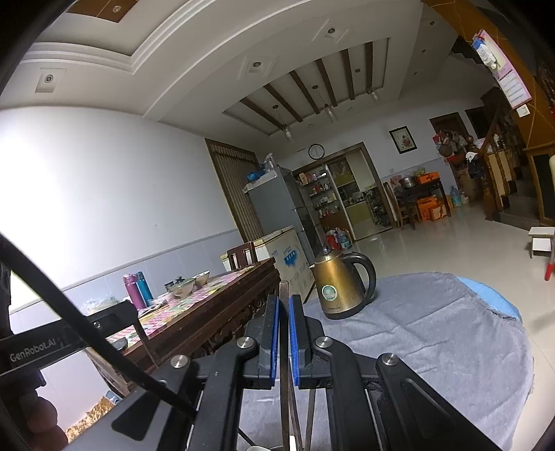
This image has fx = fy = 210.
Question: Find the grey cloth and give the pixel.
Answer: column 434, row 347

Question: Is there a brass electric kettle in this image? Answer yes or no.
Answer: yes

